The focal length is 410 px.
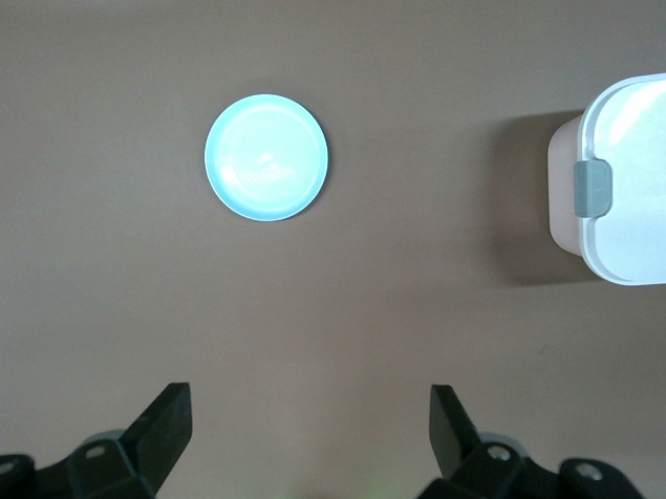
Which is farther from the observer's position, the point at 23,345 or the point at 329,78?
the point at 23,345

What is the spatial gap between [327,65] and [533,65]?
0.30m

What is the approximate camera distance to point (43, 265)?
65.7cm

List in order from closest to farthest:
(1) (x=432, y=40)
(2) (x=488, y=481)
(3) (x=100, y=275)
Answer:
(2) (x=488, y=481) → (1) (x=432, y=40) → (3) (x=100, y=275)

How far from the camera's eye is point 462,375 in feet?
2.15

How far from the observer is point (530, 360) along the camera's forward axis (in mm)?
648

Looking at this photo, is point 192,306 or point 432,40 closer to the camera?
point 432,40

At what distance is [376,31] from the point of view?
1.954 ft

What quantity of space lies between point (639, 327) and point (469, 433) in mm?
689

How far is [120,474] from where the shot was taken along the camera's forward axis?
9.5cm

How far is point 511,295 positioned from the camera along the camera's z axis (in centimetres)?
63.6

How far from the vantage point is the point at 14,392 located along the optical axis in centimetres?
68.6

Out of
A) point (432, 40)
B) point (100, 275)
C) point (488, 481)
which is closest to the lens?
point (488, 481)

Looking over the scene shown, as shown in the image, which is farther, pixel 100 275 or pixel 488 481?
pixel 100 275

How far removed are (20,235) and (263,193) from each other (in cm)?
40.3

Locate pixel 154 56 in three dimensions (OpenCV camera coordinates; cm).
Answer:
(-26.8, -29.1, 61.1)

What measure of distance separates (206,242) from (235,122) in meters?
0.19

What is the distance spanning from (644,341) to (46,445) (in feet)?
3.32

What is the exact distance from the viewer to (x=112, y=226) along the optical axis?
645 millimetres

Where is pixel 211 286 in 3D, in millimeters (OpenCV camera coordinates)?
(-195, 60, 652)

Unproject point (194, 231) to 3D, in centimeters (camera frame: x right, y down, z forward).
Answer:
(-21.8, -2.9, 64.2)

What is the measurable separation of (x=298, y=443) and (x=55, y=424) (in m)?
0.42

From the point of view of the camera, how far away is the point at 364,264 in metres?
0.64
